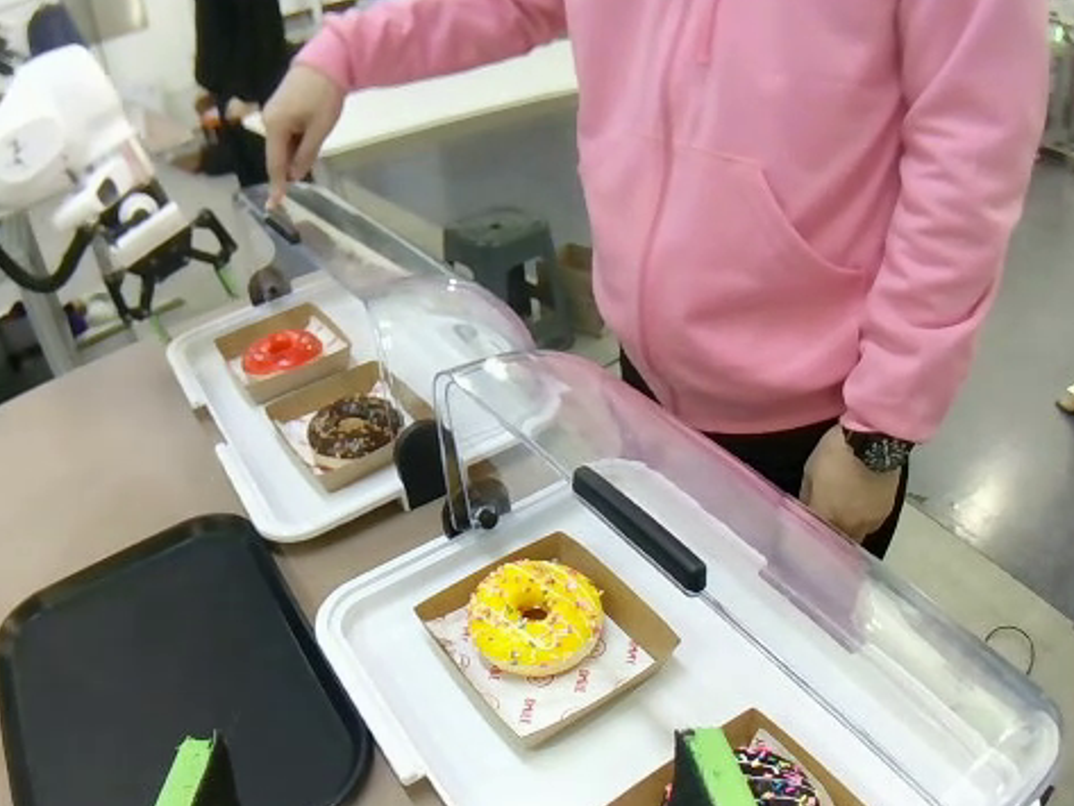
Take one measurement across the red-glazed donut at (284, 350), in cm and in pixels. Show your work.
Physical size ≈ 8.5 cm
Edges: (243, 361), (320, 341)
Size in the image = √((320 - 243)² + (361 - 341)²) = 80 px
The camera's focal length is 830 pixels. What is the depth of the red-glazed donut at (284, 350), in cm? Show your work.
Distance from the camera = focal length · physical size / size in the image = 830 · 8.5 / 80 = 88.2 cm
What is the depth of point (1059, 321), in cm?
216.3
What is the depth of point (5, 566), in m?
0.73
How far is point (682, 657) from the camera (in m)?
0.53
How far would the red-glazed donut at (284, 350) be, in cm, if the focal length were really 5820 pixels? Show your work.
Distance from the camera = focal length · physical size / size in the image = 5820 · 8.5 / 80 = 618.4 cm
